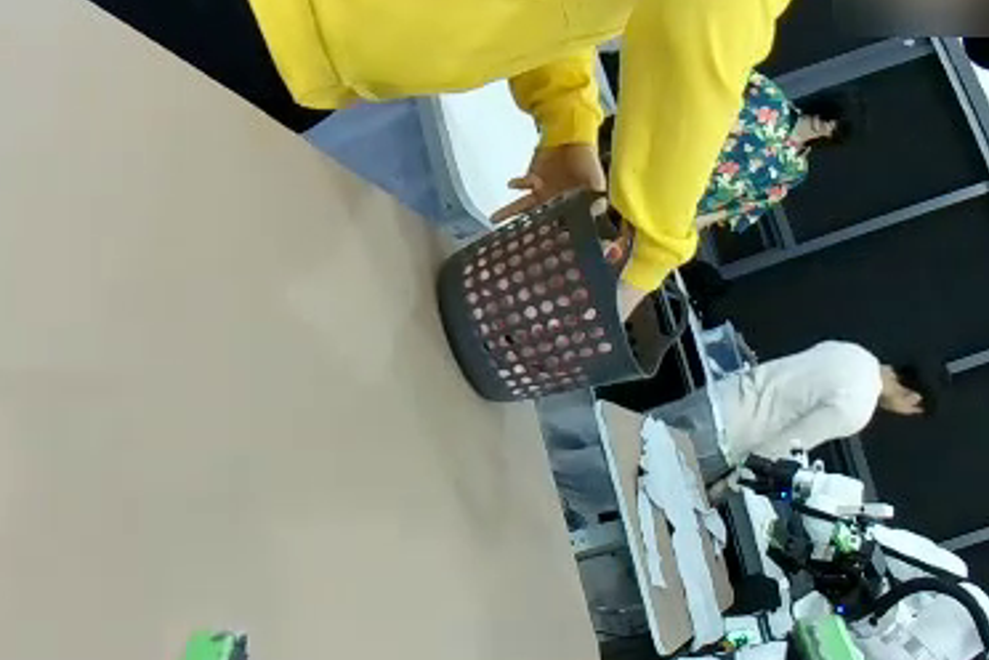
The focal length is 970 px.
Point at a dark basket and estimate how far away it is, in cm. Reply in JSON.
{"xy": [530, 310], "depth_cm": 104.9}
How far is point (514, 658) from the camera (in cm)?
99.0
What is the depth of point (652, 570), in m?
2.148
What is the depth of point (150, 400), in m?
0.576
